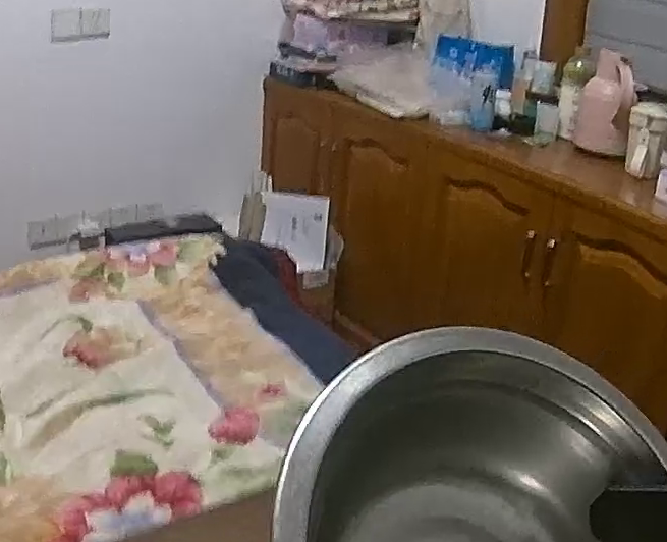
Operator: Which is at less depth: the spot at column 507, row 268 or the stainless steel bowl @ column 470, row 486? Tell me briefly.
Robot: Looks like the stainless steel bowl @ column 470, row 486.
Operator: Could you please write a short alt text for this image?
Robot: A metal bowl or pot in front of a floral cloth and a wooden cabinet lined with household items.
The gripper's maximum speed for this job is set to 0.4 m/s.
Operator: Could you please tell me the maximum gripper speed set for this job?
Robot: The maximum gripper speed is set to 0.4 m/s.
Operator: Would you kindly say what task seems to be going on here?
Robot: Possibly handling a metal bowl or pot
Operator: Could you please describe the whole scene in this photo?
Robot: A shiny metal bowl or pot is close to the camera at the lower right, beside a surface covered with a colourful floral cloth. Behind it is a brown wooden cabinet whose top holds bottles, containers, a pink jug-like item and some plastic bags. The wall on the left is pale and has several outlet or switch plates.
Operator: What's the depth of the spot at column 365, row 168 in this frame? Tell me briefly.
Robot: 1.99 metres.
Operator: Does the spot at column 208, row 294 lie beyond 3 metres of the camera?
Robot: no
